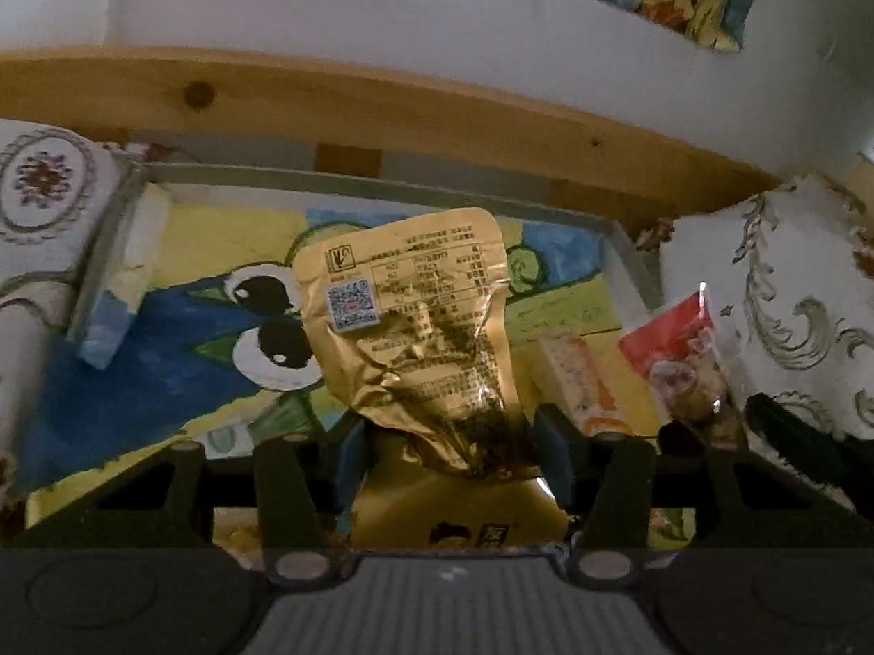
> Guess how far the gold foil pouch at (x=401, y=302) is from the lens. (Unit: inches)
Maybe 5.6 inches.
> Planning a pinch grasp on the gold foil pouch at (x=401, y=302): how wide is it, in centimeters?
The gold foil pouch at (x=401, y=302): about 5.3 centimeters.
